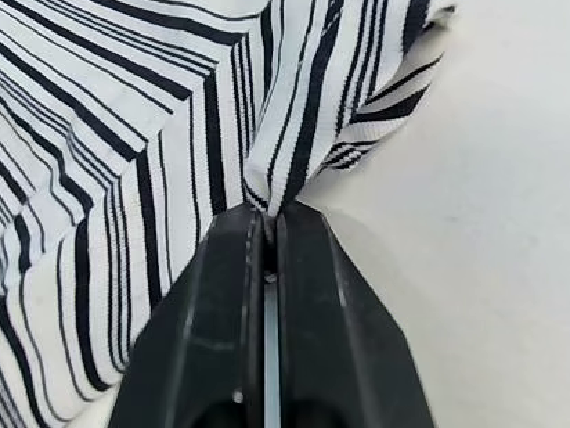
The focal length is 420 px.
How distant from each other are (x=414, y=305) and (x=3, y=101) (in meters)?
0.18

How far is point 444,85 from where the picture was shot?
0.312 feet

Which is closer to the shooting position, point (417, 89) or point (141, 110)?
point (417, 89)

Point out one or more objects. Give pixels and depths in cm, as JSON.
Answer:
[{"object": "T-shirt sleeve", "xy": [347, 60], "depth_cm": 9.2}]

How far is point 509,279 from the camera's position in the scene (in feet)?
0.28

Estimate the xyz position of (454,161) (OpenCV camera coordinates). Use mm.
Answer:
(36, -11, 93)

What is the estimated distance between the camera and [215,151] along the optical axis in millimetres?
110

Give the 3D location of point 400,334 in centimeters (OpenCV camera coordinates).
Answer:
(1.7, 1.8, 6.3)

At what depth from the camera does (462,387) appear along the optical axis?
0.08 m

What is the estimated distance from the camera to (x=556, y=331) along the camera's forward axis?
0.264ft

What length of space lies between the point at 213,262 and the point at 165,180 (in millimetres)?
54

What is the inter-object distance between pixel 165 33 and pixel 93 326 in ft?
0.31

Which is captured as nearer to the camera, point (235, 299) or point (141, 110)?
point (235, 299)

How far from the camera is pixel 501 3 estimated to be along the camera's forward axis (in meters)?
0.10

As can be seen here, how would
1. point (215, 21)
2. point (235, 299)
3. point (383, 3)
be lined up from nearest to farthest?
point (235, 299), point (383, 3), point (215, 21)

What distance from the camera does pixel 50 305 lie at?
4.60 inches

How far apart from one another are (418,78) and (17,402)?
0.450 ft

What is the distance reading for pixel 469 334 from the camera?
0.280ft
